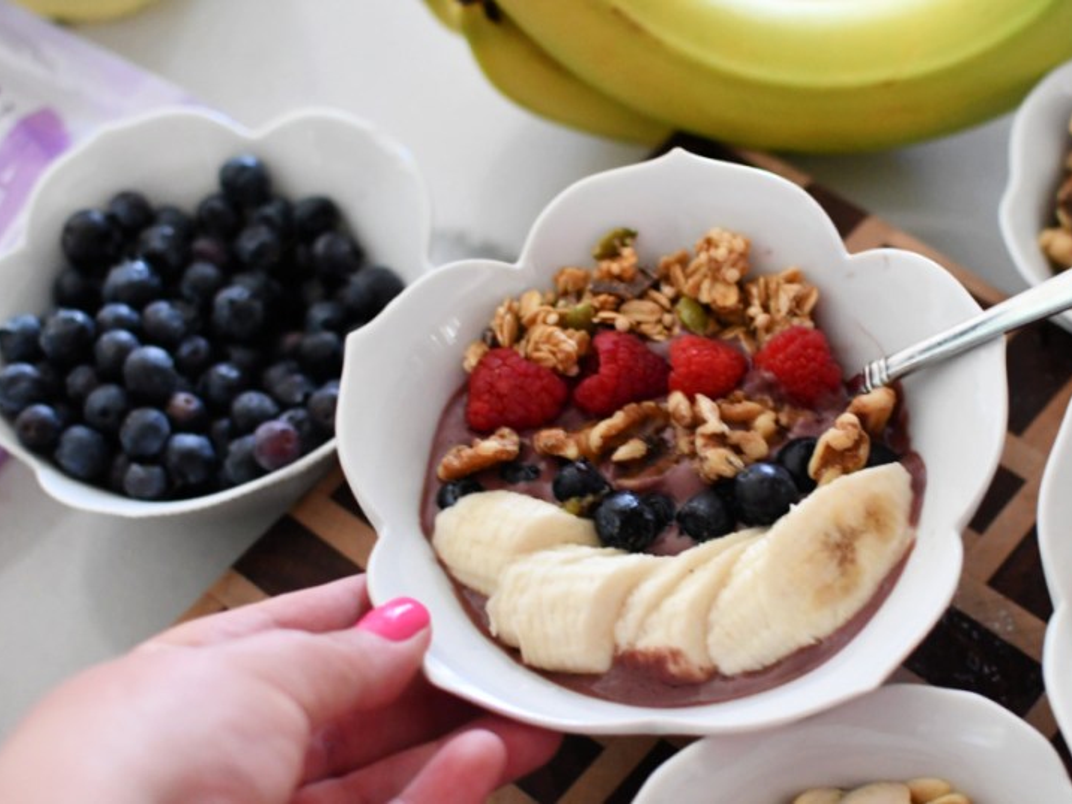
Does the white scalloped bowl seen at (669,224) fit in 8.9 centimetres of space side to side?

No.

Could you tell me the width of the bowl of granola seen at (670,455)? (in cm)

Around 14.5 centimetres across.

More than 4 centimetres wide: is that true of the banana slice seen at (812,568)?

No.

which one is more distant the bowl of blueberries seen at (186,307) or the raspberry seen at (512,392)

The bowl of blueberries is more distant.

Test: the raspberry seen at (512,392) width greater than 3.6 centimetres?

No.

How long is the banana slice seen at (812,568)? (in cm)

I'd say 5.7 centimetres.

